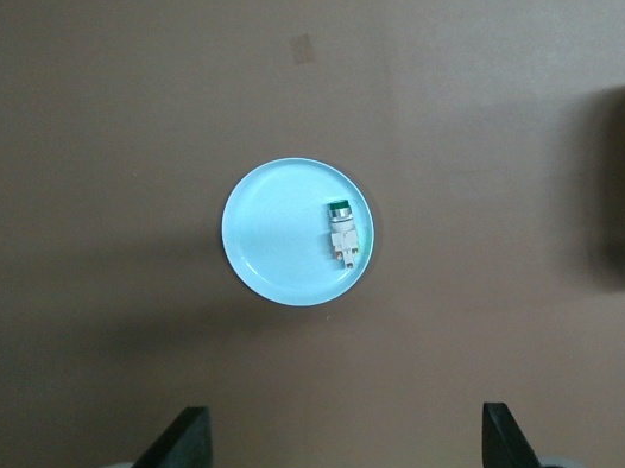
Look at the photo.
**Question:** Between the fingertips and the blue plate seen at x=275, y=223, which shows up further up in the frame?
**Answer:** In the frame, the blue plate seen at x=275, y=223 appears further up.

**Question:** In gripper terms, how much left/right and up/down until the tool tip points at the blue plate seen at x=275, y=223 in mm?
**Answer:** To point right at the blue plate, I need to shift 118 mm left and 48 mm up.

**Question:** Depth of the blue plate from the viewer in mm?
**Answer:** The depth of the blue plate is 570 mm.

